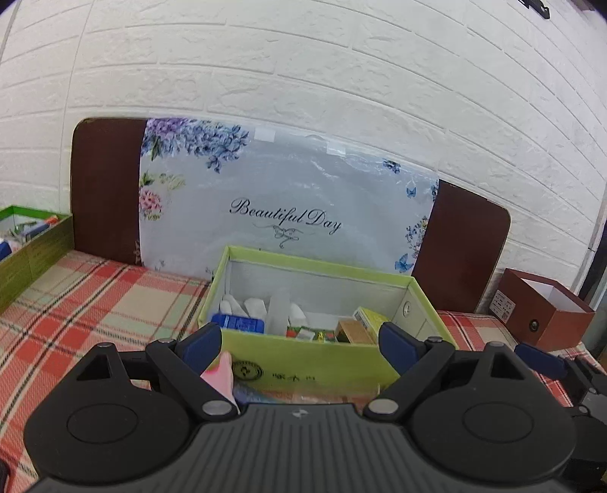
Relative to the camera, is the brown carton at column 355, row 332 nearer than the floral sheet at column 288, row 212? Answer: yep
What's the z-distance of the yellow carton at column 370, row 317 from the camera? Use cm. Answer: 37.5 centimetres
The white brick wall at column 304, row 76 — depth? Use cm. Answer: 36.4 centimetres
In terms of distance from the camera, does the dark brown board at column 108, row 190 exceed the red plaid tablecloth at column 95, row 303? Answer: yep
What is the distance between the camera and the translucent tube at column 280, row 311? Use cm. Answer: 36.8 centimetres
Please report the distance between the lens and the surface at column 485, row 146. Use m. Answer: 0.418 metres
